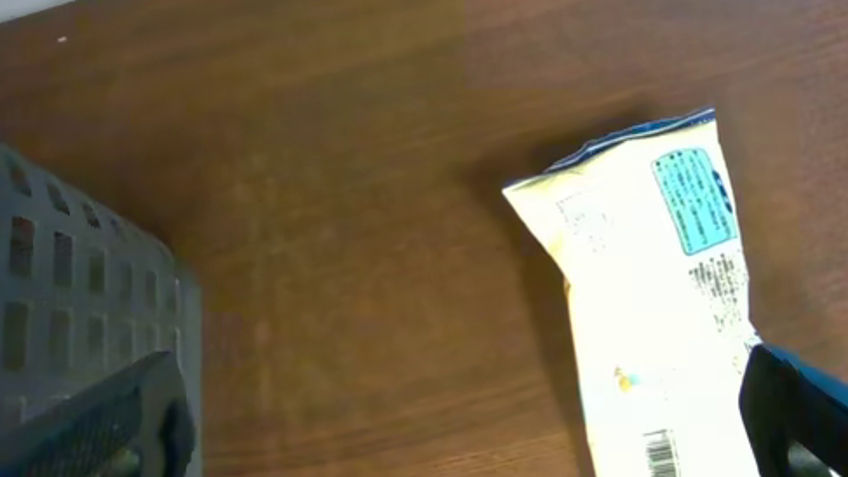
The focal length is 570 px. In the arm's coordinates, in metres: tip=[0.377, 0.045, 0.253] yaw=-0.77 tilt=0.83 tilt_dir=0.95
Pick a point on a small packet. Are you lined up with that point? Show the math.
Small packet: at (625, 208)
Where the gripper would land if it went straight down: (534, 391)
Gap right in the picture ≈ 0.057 m
Gap up in the picture ≈ 0.100 m
Picture right, in the arm's axes = (cos(yaw), sin(yaw)) = (cos(-0.77), sin(-0.77)) = (0.718, -0.696)
Picture up, in the arm's axes = (-sin(yaw), cos(yaw)) = (0.696, 0.718)
Move = gap right × picture right + gap up × picture up = 0.057 × (0.718, -0.696) + 0.100 × (0.696, 0.718) = (0.111, 0.032) m
Goal = tip + move = (0.377, 0.045) + (0.111, 0.032) = (0.488, 0.077) m
Distance to move = √(0.111² + 0.032²) = 0.116 m
Lined up (within 0.02 m)? 0.116 ≥ 0.02, so no
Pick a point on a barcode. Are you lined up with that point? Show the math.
Barcode: at (660, 443)
Where the gripper would land if it went straight down: (534, 391)
Gap right in the picture ≈ 0.068 m
Gap up in the picture ≈ -0.026 m
Picture right, in the arm's axes = (cos(yaw), sin(yaw)) = (cos(-0.77), sin(-0.77)) = (0.718, -0.696)
Picture up, in the arm's axes = (-sin(yaw), cos(yaw)) = (0.696, 0.718)
Move = gap right × picture right + gap up × picture up = 0.068 × (0.718, -0.696) + (-0.026) × (0.696, 0.718) = (0.031, -0.066) m
Goal = tip + move = (0.377, 0.045) + (0.031, -0.066) = (0.408, -0.021) m
Distance to move = √(0.031² + (-0.066)²) = 0.073 m
Lined up (within 0.02 m)? 0.073 ≥ 0.02, so no
